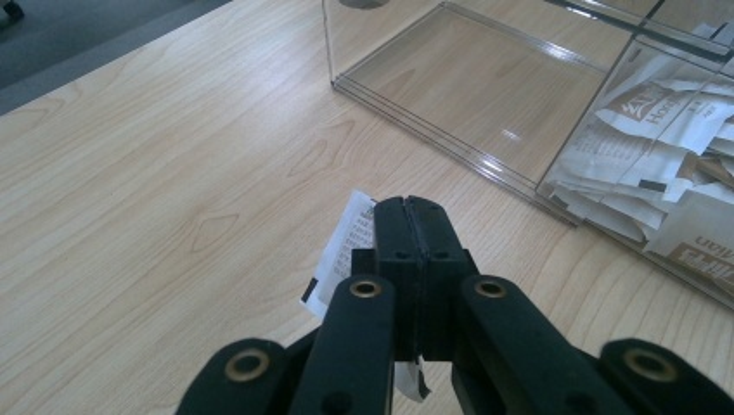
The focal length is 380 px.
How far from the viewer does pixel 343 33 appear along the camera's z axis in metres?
0.310

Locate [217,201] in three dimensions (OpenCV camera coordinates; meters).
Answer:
(-0.088, -0.004, 0.219)

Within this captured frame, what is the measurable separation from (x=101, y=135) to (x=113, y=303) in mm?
126

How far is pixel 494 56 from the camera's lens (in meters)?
0.297

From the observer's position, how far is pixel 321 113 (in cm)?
26.0

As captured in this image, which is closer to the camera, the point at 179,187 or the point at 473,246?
the point at 473,246

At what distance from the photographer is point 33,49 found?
128.7cm

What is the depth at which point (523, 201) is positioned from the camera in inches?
8.66

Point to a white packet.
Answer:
(347, 248)

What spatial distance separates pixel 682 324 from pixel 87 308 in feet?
0.954

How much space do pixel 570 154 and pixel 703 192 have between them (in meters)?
0.056

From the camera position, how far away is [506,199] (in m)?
0.221

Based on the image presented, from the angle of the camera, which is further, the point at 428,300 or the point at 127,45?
the point at 127,45

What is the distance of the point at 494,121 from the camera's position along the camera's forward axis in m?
0.257

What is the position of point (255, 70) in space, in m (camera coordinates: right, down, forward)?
(-0.086, -0.106, 0.287)

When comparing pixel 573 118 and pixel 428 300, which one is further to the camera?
pixel 573 118

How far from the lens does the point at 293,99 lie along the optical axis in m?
0.268

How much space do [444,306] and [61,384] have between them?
0.182 metres
